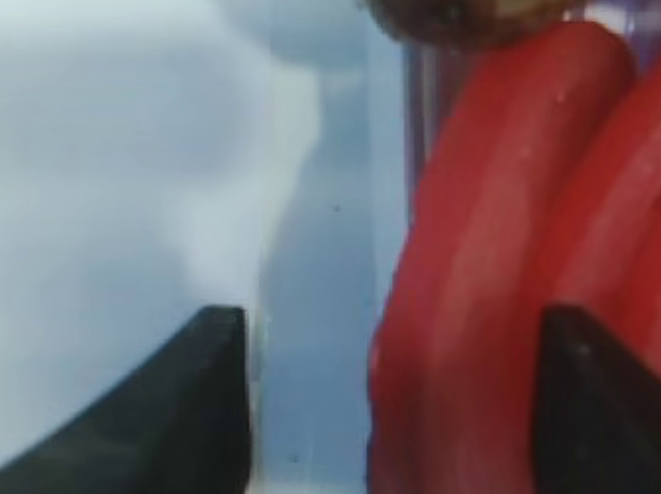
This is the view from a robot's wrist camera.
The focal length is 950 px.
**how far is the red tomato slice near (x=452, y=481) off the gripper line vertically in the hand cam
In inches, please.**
Down: 0.4 inches

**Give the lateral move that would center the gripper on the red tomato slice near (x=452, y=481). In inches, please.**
Right: 0.3 inches

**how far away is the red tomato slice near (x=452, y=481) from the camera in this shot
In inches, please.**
4.7 inches

